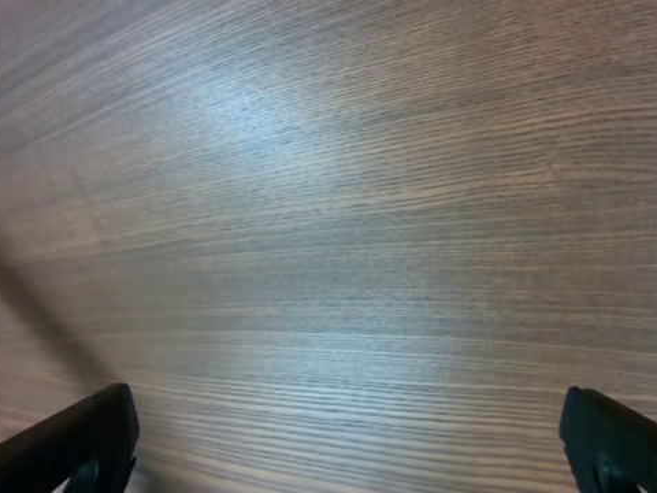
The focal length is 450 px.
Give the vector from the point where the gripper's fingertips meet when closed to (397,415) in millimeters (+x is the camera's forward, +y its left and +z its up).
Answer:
(217, -43, -85)

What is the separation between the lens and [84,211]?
0.395 meters

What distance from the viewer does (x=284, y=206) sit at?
29.7 centimetres

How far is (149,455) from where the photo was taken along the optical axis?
0.483 metres

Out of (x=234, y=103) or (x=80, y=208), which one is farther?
(x=80, y=208)

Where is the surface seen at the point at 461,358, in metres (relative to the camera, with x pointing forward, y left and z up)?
(0.273, -0.084, -0.070)

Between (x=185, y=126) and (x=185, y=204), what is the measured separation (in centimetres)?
5.8

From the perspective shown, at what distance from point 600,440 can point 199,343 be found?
346mm

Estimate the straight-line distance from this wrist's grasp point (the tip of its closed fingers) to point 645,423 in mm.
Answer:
53

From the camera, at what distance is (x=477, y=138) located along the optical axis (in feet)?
0.746

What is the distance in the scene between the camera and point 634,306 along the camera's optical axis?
0.712 ft

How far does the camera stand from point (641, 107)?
7.48 inches

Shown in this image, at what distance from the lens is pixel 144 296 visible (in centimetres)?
39.6

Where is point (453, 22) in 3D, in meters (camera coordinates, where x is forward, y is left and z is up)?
(0.215, -0.062, 0.111)

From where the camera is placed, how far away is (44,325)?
489 millimetres

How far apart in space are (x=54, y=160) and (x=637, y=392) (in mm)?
459

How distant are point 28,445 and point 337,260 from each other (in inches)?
9.06

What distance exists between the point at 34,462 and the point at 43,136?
0.394 m

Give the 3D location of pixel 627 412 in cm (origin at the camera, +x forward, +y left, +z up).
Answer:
(7.5, -5.3, -3.0)

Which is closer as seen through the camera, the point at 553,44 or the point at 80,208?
the point at 553,44

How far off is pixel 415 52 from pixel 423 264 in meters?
0.119

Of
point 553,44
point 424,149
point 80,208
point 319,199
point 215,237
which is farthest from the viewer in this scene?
point 80,208

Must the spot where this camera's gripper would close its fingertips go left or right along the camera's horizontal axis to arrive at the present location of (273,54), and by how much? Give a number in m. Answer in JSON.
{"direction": "left", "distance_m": 0.039}

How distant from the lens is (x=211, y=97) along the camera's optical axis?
29.5cm

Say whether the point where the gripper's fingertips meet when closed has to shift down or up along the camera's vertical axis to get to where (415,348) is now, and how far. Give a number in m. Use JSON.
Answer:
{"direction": "down", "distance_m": 0.032}

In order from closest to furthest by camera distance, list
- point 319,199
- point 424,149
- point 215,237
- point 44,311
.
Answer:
1. point 424,149
2. point 319,199
3. point 215,237
4. point 44,311

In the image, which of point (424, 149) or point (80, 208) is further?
point (80, 208)
